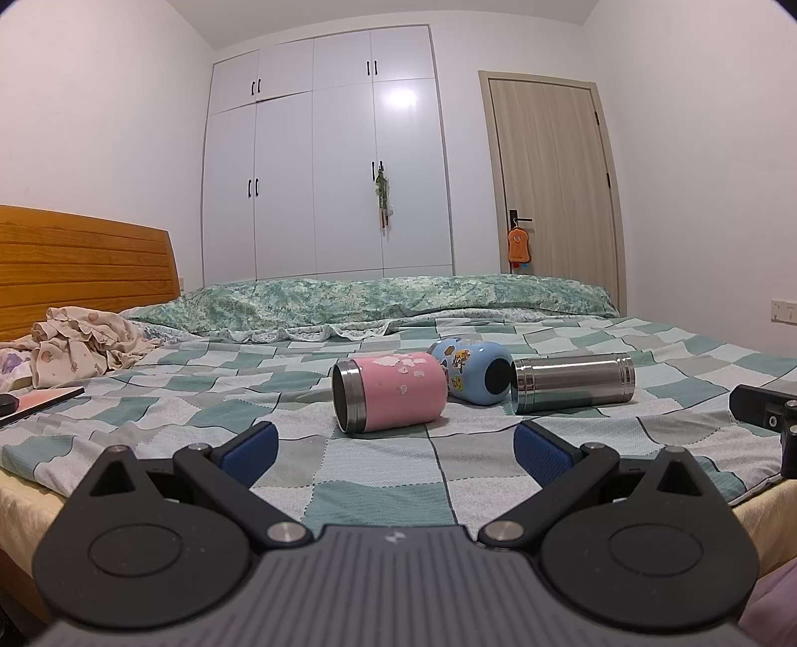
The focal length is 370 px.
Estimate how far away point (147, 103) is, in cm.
156.0
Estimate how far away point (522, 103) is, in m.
2.146
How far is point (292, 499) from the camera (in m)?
0.251
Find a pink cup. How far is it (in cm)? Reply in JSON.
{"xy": [391, 391], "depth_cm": 38.1}
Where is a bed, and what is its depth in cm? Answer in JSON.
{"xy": [378, 503], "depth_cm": 24.3}
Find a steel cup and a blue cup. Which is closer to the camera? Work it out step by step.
Steel cup: at (572, 381), depth: about 39.6 cm
Blue cup: at (471, 371), depth: about 45.0 cm
Depths: 39.6 < 45.0
Answer: steel cup
